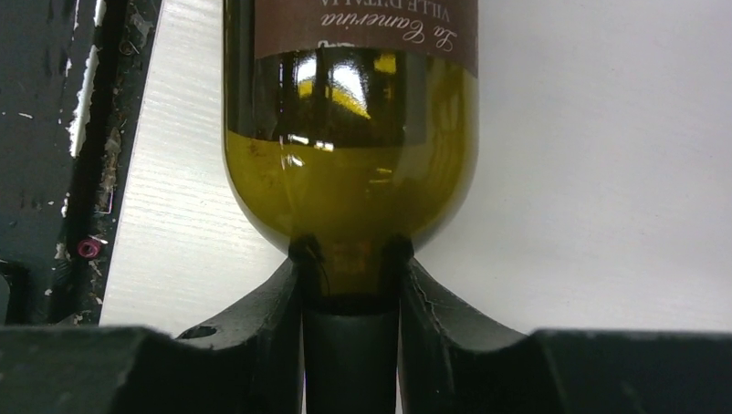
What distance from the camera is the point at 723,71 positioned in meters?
0.200

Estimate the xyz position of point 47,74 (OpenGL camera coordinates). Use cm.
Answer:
(-13.3, 5.6, -16.1)

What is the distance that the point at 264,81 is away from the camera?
0.315 ft

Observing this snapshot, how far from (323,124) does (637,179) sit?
0.182 meters

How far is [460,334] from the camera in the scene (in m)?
0.071

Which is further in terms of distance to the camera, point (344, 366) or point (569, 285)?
point (569, 285)

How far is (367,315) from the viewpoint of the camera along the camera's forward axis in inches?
4.08

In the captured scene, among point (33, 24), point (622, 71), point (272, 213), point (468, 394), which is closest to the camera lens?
point (468, 394)

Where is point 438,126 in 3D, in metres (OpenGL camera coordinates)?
(0.018, 0.020, -0.098)

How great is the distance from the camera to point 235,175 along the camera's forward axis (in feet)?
0.354

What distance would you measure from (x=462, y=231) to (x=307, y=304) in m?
0.103

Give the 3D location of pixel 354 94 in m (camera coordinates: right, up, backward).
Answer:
(-0.003, 0.026, -0.091)

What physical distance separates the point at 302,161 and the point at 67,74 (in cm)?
13.7

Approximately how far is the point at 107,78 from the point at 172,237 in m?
0.074

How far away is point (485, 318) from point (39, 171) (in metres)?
0.187

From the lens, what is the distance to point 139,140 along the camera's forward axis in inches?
6.68

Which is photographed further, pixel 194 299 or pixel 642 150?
pixel 642 150

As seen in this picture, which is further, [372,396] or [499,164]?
[499,164]

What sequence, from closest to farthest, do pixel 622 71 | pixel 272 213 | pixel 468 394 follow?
pixel 468 394 → pixel 272 213 → pixel 622 71

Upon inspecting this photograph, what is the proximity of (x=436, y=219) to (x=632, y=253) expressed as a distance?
152 mm

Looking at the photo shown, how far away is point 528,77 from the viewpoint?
0.188 meters

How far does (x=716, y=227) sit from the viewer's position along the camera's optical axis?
8.20 inches

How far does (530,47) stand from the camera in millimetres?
187
